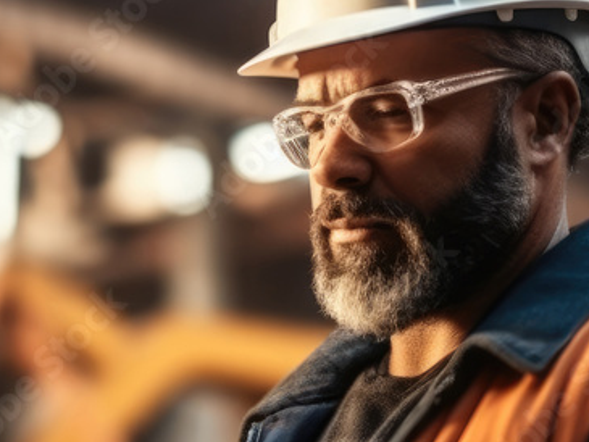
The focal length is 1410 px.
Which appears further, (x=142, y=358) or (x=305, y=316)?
(x=305, y=316)

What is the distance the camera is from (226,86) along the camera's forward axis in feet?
42.0

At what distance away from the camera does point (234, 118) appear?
12967 mm

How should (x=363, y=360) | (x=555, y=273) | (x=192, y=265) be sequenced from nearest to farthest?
(x=555, y=273) < (x=363, y=360) < (x=192, y=265)

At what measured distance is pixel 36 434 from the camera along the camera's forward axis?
359 inches

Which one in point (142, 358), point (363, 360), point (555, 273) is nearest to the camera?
point (555, 273)

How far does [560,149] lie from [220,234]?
1093cm

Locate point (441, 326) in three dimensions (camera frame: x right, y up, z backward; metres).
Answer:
(0.18, -0.13, -1.79)

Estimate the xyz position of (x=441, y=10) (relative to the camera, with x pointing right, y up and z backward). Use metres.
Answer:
(0.17, 0.25, -1.68)

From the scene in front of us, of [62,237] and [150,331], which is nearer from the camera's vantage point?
[150,331]

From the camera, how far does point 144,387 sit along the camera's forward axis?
9139 mm

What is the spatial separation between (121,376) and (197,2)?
4.65 meters

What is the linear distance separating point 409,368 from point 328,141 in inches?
12.7

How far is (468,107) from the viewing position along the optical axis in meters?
1.70

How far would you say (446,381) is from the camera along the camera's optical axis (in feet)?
4.99

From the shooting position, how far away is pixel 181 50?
12.7m

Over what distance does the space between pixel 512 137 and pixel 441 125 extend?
0.10 m

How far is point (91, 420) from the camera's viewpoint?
29.3 ft

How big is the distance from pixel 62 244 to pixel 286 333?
3948 mm

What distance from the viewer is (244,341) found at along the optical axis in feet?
31.1

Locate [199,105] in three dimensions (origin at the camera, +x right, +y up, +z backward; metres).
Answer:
(-0.85, 1.03, -12.61)

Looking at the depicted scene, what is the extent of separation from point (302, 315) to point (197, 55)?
2858 millimetres

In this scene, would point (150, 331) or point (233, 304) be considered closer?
point (150, 331)
